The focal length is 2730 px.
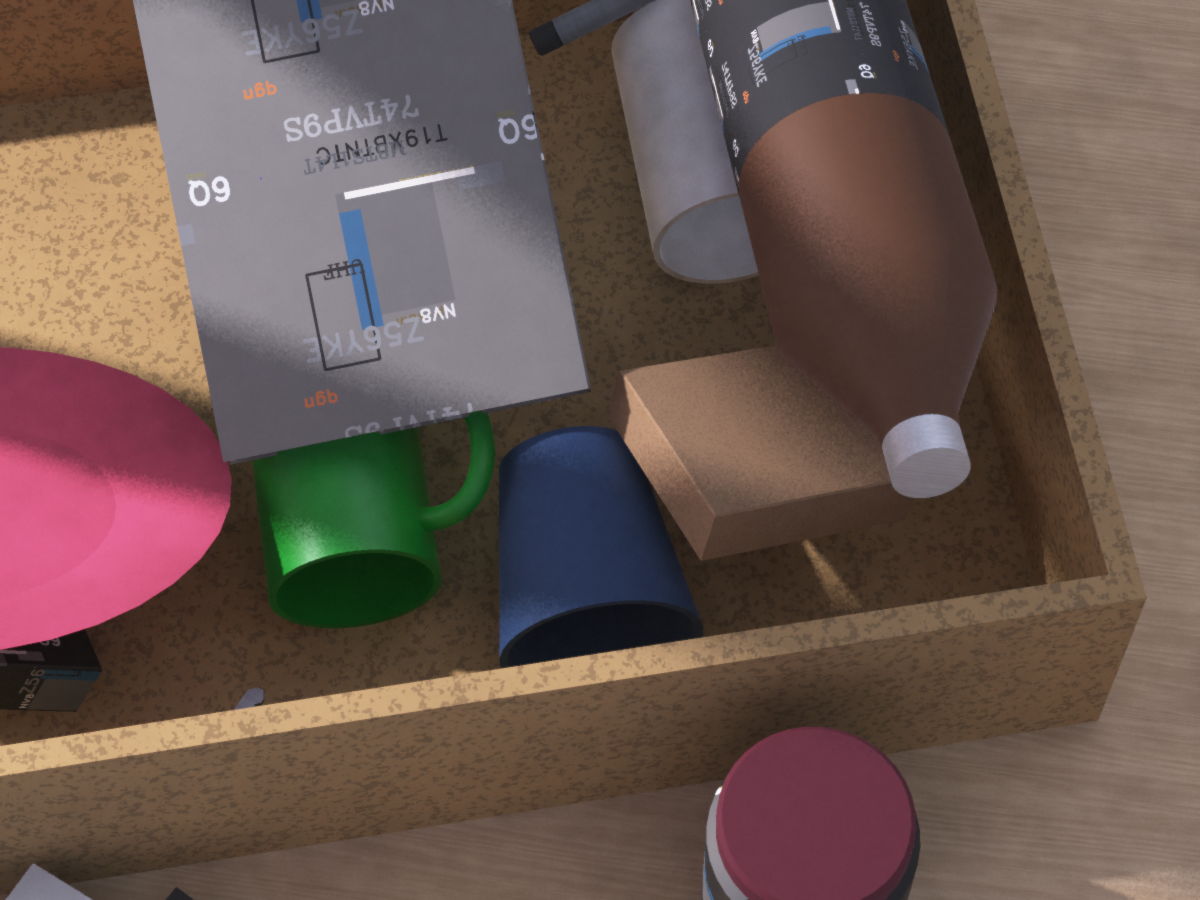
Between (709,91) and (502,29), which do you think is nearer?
(502,29)

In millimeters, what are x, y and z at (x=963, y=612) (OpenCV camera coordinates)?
(137, 61, 1028)

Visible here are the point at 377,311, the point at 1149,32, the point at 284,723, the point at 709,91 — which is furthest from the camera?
the point at 1149,32

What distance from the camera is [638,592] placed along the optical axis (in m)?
1.074

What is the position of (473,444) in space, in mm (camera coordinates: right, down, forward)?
(-52, -2, 1120)

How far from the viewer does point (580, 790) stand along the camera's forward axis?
3.638ft

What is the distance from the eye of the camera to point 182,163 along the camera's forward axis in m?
1.109

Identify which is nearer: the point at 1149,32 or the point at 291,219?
the point at 291,219

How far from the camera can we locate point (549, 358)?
3.627 feet

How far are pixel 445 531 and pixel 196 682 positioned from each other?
12.4 centimetres

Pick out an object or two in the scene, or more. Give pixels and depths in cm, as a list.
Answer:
- box [751, 452]: 109.7 cm
- cup [584, 552]: 108.3 cm

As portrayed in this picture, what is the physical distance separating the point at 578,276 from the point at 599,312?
0.021 metres

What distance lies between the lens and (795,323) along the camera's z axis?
104.0cm

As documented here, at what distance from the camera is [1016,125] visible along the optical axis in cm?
128.0

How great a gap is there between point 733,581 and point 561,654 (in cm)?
8.3

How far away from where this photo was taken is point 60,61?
1263 millimetres

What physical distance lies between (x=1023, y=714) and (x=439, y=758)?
0.799 ft

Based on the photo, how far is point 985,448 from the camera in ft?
3.919
